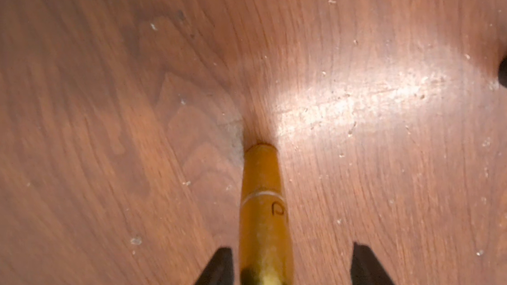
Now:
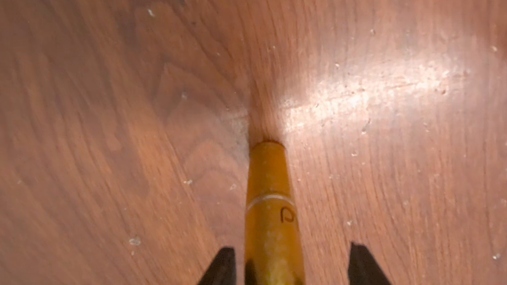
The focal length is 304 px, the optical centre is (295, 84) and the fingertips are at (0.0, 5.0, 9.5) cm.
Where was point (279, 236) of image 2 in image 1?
[270, 227]
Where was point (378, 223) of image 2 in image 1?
[366, 221]
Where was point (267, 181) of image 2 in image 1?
[260, 179]
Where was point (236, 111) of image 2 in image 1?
[232, 116]
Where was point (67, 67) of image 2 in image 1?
[76, 77]
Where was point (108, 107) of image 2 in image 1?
[113, 113]
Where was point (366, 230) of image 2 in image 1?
[355, 228]
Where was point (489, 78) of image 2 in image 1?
[464, 83]
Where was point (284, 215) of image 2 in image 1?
[275, 209]
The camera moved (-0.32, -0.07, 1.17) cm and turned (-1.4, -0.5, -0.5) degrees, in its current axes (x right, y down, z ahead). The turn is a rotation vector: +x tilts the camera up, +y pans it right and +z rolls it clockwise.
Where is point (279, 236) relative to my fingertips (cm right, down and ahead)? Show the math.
Same point in image 1: (270, 227)
Lens distortion: small
Without the rotation = (270, 227) rotated by (1.4, 0.5, 0.5) degrees = (272, 218)
Shift in y = 218 - 236 = -18 px
Pixels from centre = 218 - 84 = 134 px
Depth = (focal length * move down - pixels from centre * move ahead) / shift = (304 * (-0.07) - 134 * 1.17) / (-18) = (-21.28 - 156.78) / (-18) = -178.06 / (-18) = 9.9 cm
Right of the camera ≈ -0.5 cm
Down from the camera ≈ 4.6 cm
Offset = (right, down, depth) - fingertips = (-0.5, 4.6, 9.9) - (0.0, 5.0, 9.5) = (-0.5, -0.4, 0.4) cm
Between the fingers? maybe
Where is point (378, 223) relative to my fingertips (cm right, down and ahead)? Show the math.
Same point in image 1: (366, 221)
Lens distortion: small
Without the rotation = (366, 221) rotated by (1.4, 0.5, 0.5) degrees = (367, 213)
Shift in x = 367 - 378 = -11 px
Pixels from centre = 367 - 295 = 72 px
Depth = (focal length * move right - pixels from centre * move ahead) / shift = (304 * (-0.32) - 72 * 1.17) / (-11) = (-97.28 - 84.24) / (-11) = -181.52 / (-11) = 16.5 cm
Right of the camera ≈ 4.5 cm
Down from the camera ≈ 7.0 cm
Offset = (right, down, depth) - fingertips = (4.5, 7.0, 16.5) - (0.0, 5.0, 9.5) = (4.5, 2.0, 7.0) cm
Between the fingers? no
